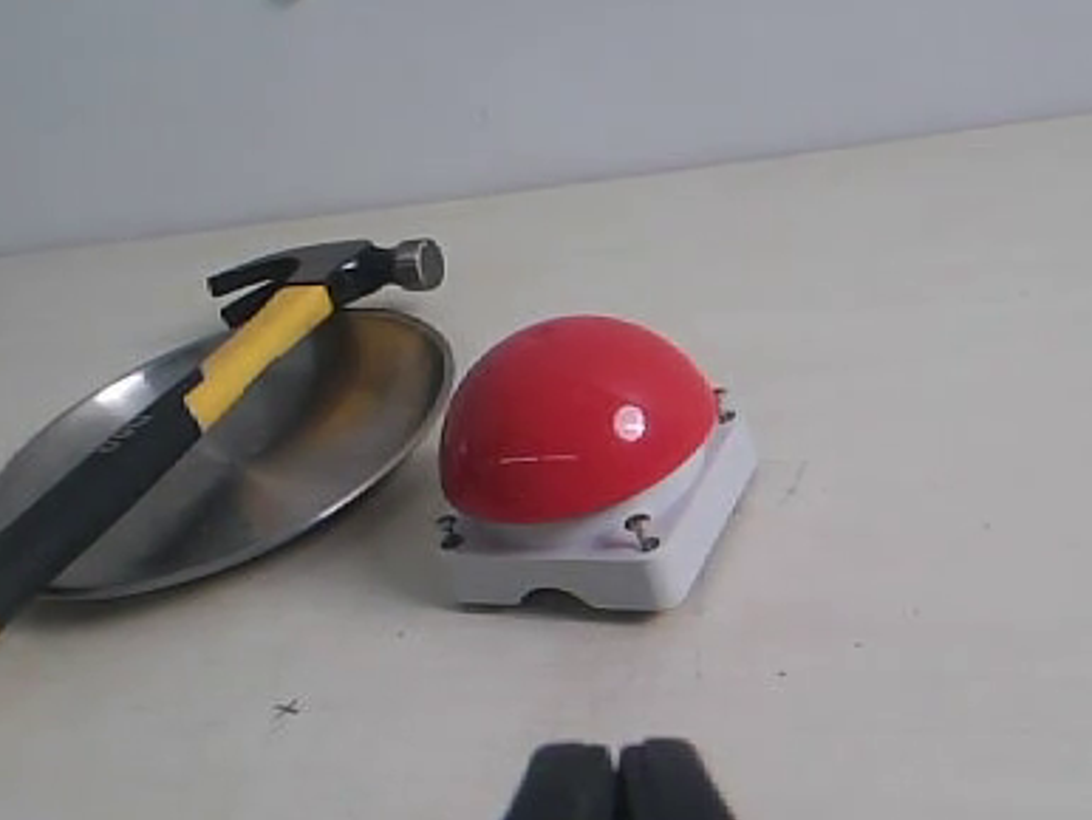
What gripper opening do I need for the red button at (578, 414)? Reply in plain English. -> Around 8.6 centimetres, I'd say.
How much distance separates the camera from the plate at (343, 405)? Reply in plain English. -> 60.2 centimetres or so.
The red button at (578, 414) is how far from the camera? Reply in plain English. -> Roughly 41.8 centimetres.
